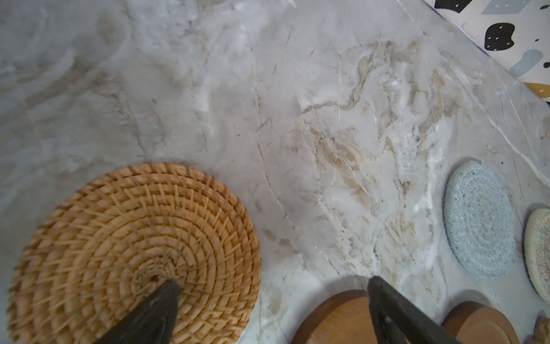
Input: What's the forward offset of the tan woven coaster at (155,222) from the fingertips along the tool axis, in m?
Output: 0.018 meters.
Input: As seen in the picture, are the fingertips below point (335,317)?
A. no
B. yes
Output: A
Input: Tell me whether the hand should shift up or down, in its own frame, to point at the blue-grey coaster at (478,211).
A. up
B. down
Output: B
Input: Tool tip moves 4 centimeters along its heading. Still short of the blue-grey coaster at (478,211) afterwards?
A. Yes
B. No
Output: A
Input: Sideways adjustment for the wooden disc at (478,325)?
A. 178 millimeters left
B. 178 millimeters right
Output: B
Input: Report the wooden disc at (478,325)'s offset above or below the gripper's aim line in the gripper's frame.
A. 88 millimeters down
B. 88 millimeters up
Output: A
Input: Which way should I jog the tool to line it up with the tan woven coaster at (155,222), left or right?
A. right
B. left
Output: B
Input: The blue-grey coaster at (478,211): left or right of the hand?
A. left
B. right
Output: B
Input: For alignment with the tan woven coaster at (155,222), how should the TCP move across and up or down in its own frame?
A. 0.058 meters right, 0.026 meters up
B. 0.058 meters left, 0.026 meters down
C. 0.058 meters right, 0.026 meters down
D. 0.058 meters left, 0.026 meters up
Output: D
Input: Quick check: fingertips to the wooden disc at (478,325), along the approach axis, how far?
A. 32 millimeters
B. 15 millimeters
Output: A
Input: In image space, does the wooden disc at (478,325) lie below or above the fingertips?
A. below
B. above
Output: A
